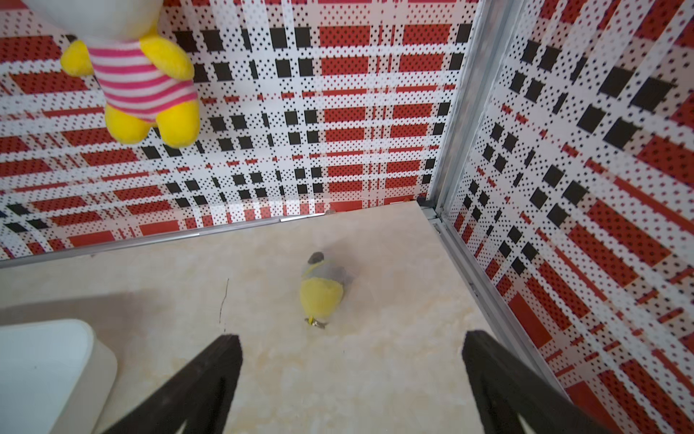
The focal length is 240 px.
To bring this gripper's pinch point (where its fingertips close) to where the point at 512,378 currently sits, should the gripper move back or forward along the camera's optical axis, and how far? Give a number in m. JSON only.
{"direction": "back", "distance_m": 0.023}

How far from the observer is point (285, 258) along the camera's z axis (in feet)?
1.404

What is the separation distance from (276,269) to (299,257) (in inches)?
1.70

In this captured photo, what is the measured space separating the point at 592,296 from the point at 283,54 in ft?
1.544

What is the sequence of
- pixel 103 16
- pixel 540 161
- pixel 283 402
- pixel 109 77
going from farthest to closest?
pixel 540 161
pixel 283 402
pixel 109 77
pixel 103 16

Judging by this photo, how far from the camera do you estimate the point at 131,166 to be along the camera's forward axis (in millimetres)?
390

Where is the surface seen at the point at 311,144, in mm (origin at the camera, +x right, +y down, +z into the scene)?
(-63, -115, 429)

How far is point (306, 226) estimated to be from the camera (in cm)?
48.0

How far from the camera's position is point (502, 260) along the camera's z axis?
0.406 meters

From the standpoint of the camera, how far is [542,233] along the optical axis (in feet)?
1.078

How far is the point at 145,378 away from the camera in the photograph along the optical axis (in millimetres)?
292

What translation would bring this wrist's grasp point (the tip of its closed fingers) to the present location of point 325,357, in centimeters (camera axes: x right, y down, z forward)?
(-3.0, 12.1, 22.0)

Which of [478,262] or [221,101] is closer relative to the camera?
[221,101]

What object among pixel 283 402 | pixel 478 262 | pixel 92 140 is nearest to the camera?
pixel 283 402

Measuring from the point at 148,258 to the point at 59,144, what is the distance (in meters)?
0.193

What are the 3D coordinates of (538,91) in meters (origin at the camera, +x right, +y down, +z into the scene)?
(0.240, -0.145, 0.306)

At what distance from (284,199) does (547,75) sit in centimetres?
44.1

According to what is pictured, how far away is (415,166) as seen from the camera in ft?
1.630

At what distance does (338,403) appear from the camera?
28.1 cm

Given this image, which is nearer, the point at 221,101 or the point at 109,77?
the point at 109,77

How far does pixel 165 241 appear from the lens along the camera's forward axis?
45.8 centimetres

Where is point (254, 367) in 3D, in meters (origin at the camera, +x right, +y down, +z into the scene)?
(-0.117, 0.180, 0.306)

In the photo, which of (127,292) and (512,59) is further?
(127,292)

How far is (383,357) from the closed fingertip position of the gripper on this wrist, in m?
0.255

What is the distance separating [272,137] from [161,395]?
38.6 centimetres

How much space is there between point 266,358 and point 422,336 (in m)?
0.209

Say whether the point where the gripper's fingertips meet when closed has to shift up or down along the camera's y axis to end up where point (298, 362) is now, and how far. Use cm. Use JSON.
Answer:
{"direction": "down", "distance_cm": 12.5}
